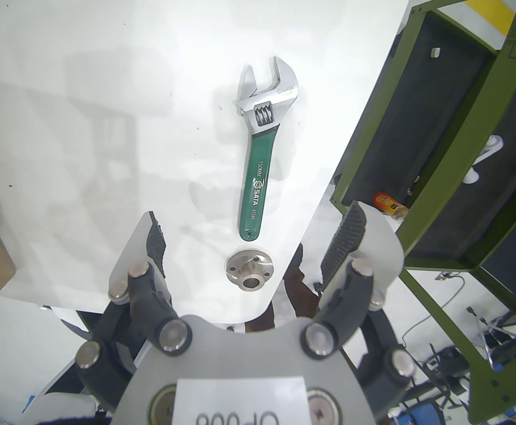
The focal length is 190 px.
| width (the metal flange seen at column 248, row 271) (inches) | 1.8 |
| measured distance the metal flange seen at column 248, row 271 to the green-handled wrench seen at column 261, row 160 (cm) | 11.9 |
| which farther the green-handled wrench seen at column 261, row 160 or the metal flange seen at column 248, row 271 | metal flange |
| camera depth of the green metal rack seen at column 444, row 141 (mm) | 684 |
